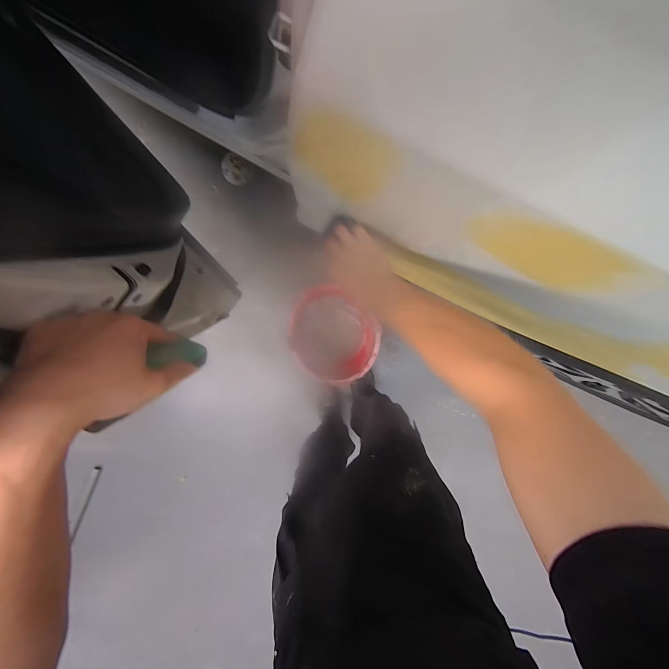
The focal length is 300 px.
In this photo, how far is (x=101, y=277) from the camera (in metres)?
0.316

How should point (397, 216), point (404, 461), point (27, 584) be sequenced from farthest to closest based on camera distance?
1. point (404, 461)
2. point (397, 216)
3. point (27, 584)

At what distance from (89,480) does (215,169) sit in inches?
56.67

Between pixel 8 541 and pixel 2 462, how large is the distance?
5.5 cm

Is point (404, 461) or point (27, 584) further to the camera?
point (404, 461)

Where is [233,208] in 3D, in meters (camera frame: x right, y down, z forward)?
(-0.405, -0.507, 1.217)

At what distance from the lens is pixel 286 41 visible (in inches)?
12.69

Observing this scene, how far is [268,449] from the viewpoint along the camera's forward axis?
2.052 m

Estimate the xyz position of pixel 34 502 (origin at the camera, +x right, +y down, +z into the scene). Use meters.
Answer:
(-0.197, 0.111, 0.199)

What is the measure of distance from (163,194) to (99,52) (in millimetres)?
507

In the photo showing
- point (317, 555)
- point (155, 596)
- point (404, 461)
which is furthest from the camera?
point (155, 596)

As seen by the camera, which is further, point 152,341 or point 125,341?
point 152,341

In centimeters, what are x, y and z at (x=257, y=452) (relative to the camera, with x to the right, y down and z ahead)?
(-51.8, 79.5, 203.6)

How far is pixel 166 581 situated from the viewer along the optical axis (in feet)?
5.728

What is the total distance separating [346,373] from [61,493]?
3.136ft

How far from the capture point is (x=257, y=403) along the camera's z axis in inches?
80.44

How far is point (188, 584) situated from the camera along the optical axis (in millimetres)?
1783

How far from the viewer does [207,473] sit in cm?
193.6

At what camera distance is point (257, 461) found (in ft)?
6.699

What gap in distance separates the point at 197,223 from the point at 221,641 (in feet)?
7.470

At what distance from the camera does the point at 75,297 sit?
288 millimetres

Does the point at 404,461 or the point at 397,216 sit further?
the point at 404,461

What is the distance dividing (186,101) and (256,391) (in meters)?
1.615
